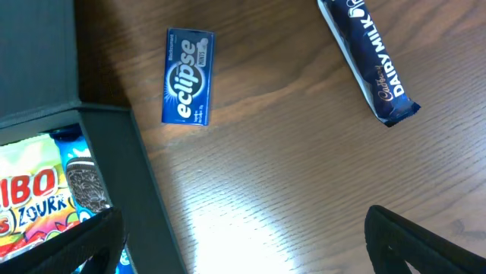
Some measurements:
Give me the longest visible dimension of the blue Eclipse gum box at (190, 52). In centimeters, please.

approximately 7.6 cm

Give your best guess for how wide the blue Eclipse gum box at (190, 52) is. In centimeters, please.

approximately 3.8 cm

